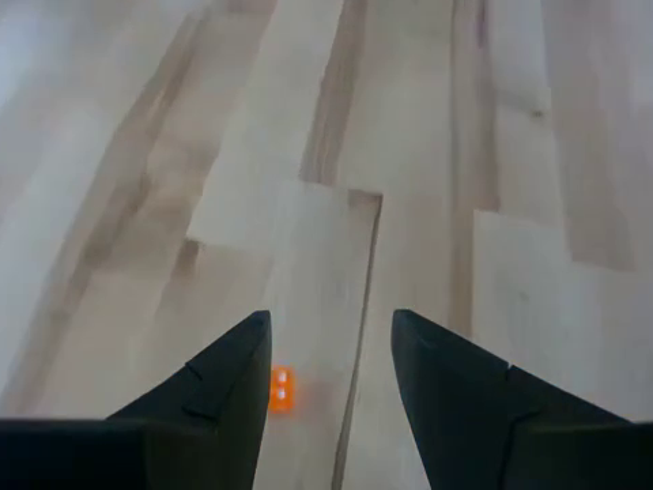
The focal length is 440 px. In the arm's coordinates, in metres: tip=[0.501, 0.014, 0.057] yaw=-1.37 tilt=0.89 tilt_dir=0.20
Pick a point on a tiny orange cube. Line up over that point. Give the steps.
Tiny orange cube: at (282, 388)
Where the gripper would land: (321, 391)
Error right in the picture ~ -0.015 m
Error up in the picture ~ 0.001 m
Picture right, in the arm's axes = (cos(yaw), sin(yaw)) = (cos(-1.37), sin(-1.37)) = (0.199, -0.980)
Picture up, in the arm's axes = (-sin(yaw), cos(yaw)) = (0.980, 0.199)
Move = error right * picture right + error up * picture up = -0.015 * (0.199, -0.980) + 0.001 * (0.980, 0.199) = (-0.002, 0.015) m
New position = tip + move = (0.501, 0.014) + (-0.002, 0.015) = (0.499, 0.029) m
Length of the move = sqrt((-0.002)**2 + 0.015**2) = 0.015 m
Already lined up (within 0.02 m)? 0.015 < 0.02, so yes
